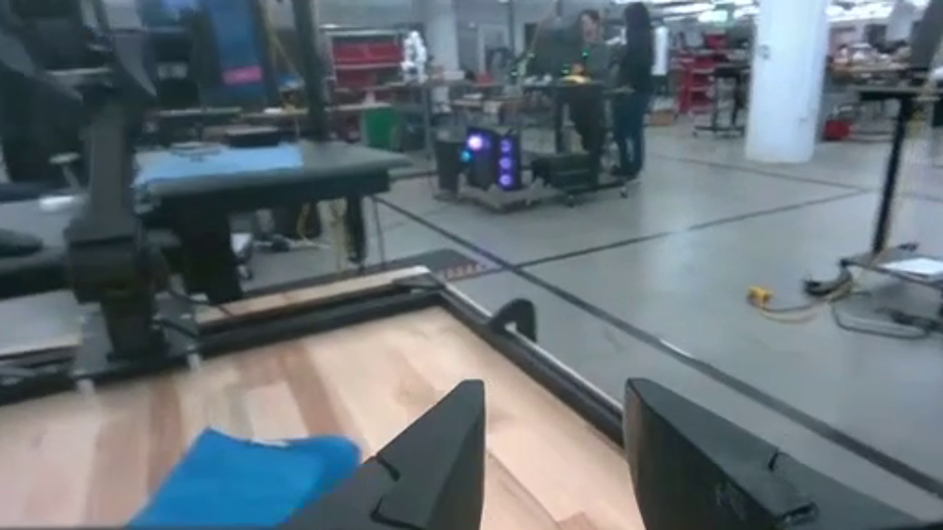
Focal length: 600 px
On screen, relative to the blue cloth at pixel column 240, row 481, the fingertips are higher.
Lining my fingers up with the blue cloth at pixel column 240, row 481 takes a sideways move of 21.2 cm left.
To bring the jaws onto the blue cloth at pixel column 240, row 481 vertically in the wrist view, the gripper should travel 24.3 cm down.
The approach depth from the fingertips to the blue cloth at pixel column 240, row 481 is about 29.0 cm.
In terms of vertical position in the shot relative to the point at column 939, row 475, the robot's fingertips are further up.
